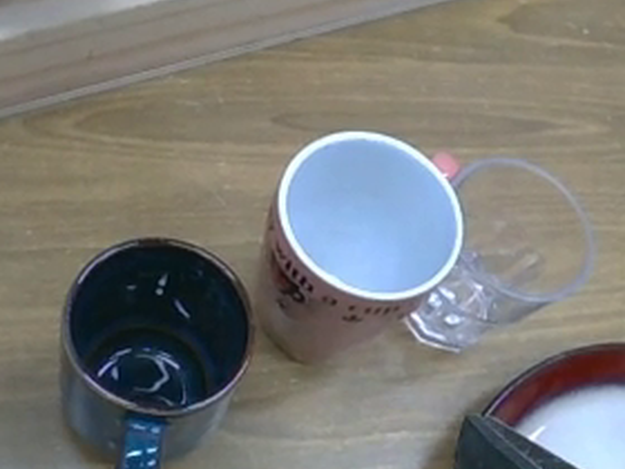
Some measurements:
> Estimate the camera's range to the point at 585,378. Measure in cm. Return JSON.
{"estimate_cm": 39.0}
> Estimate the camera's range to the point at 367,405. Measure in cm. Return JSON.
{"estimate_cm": 37.3}
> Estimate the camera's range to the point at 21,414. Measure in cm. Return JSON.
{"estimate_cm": 33.2}
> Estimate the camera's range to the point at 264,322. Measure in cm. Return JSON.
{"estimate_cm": 37.1}
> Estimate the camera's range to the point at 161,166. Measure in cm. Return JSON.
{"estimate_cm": 40.6}
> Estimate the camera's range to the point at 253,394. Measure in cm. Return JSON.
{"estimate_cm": 36.2}
